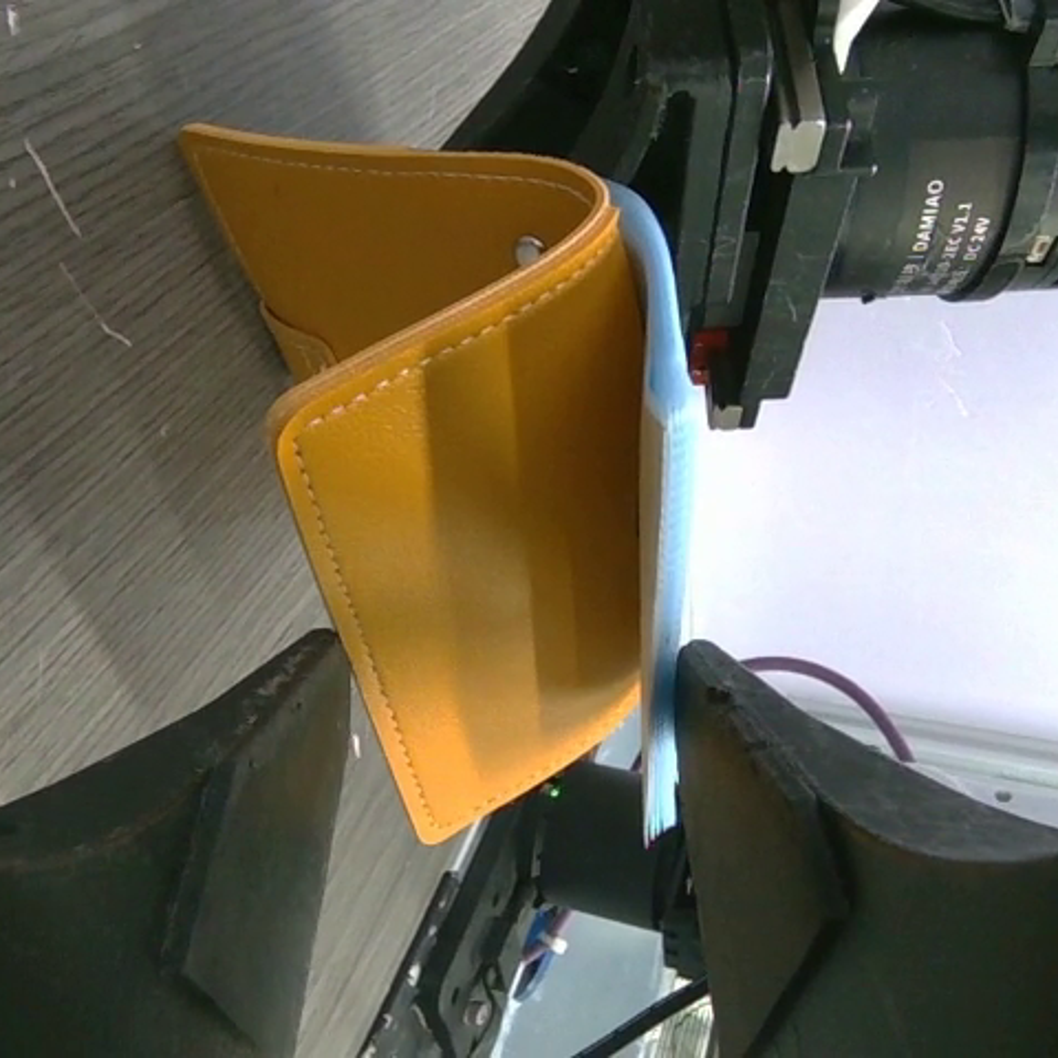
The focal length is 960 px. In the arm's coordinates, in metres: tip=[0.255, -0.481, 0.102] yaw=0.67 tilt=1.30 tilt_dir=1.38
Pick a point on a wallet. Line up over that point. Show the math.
Wallet: pixel (435, 263)
Going straight down, the gripper lands at: (506, 649)
Offset right in the picture ~ 0.019 m (measured parallel to the ground, though from here the point appears left of the landing spot)
Offset up in the picture ~ 0.061 m
Picture right, in the arm's axes = (cos(yaw), sin(yaw)) = (cos(0.67), sin(0.67)) = (0.784, 0.621)
Picture up, in the arm's axes = (-sin(yaw), cos(yaw)) = (-0.621, 0.784)
Move = offset right * picture right + offset up * picture up = 0.019 * (0.784, 0.621) + 0.061 * (-0.621, 0.784) = (-0.023, 0.060) m
Target = tip + move = (0.255, -0.481) + (-0.023, 0.060) = (0.232, -0.421) m
Length of the move = sqrt((-0.023)**2 + 0.060**2) = 0.064 m
Already lined up (within 0.02 m)? 0.064 >= 0.02, so no
